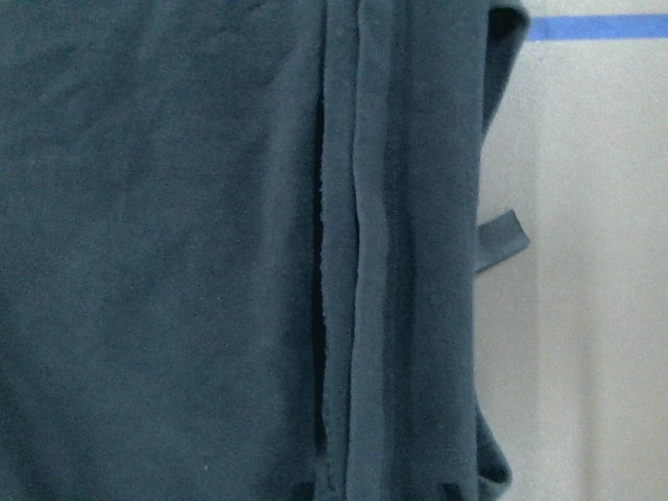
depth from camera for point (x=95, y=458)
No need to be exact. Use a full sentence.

Looking through the camera, point (x=95, y=458) is about 20 centimeters away.

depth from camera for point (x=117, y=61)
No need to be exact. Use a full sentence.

Looking through the camera, point (x=117, y=61) is about 21 centimeters away.

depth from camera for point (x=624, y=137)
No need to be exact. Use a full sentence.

Looking through the camera, point (x=624, y=137) is about 19 centimeters away.

